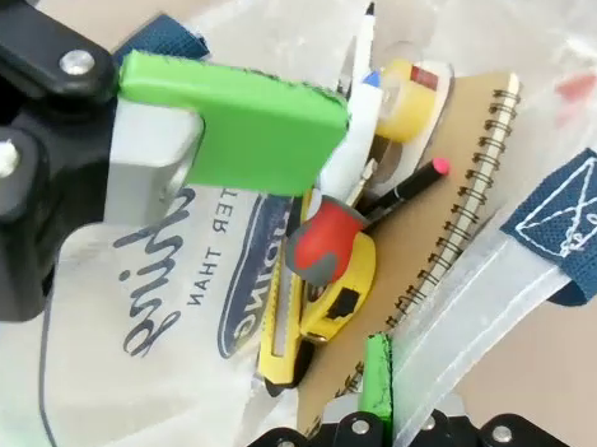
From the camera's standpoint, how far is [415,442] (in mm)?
88

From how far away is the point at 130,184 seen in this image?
0.228 feet

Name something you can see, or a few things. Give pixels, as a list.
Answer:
- brown spiral notebook [465, 199]
- tape roll [407, 97]

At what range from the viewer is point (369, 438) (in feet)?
0.295

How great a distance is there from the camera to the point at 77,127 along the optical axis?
6.5 cm

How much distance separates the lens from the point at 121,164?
6.6 cm

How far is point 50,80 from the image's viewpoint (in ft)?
0.202

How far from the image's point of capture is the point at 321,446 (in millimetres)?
93
